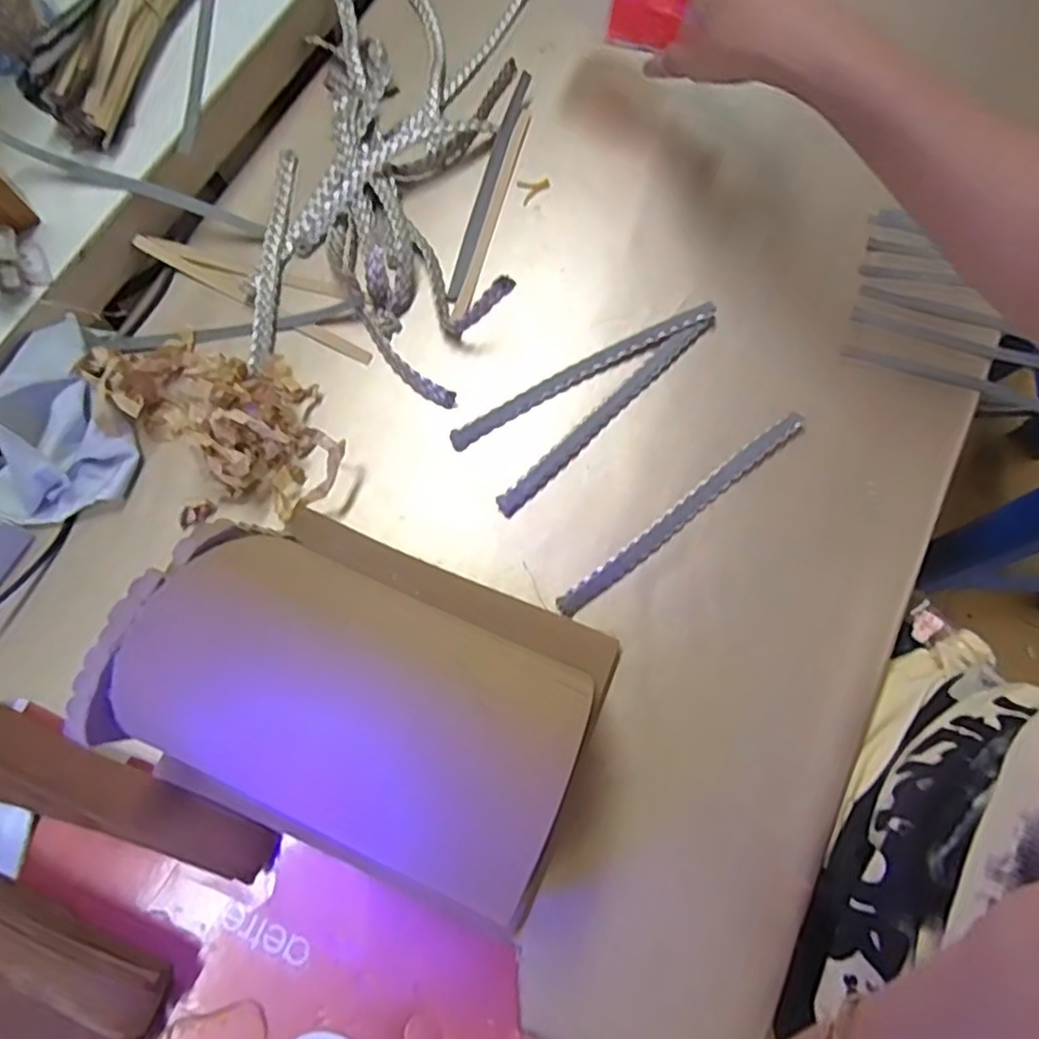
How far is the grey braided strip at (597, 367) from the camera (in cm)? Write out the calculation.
Edge pixels: (451, 442), (712, 305)
Real size ≈ 19.0 cm
Apparent size = √((712 − 451)² + (442 − 305)²) = 295 px
Focal length ≈ 650 px
Depth = focal length × real size / apparent size = 650 × 19.0 / 295 = 41.9 cm
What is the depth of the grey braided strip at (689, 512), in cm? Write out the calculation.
Edge pixels: (560, 612), (802, 417)
Real size ≈ 18.7 cm
Apparent size = √((802 − 560)² + (612 − 417)²) = 311 px
Depth = focal length × real size / apparent size = 650 × 18.7 / 311 = 39.1 cm
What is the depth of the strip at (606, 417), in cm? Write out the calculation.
Edge pixels: (500, 513), (710, 316)
Real size ≈ 18.2 cm
Apparent size = √((710 − 500)² + (513 − 316)²) = 288 px
Depth = focal length × real size / apparent size = 650 × 18.2 / 288 = 41.1 cm
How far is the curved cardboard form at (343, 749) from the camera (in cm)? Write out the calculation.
Edge pixels: (125, 592), (567, 792)
Real size ≈ 23.4 cm
Apparent size = √((567 − 125)² + (792 − 592)²) = 485 px
Depth = focal length × real size / apparent size = 650 × 23.4 / 485 = 31.4 cm
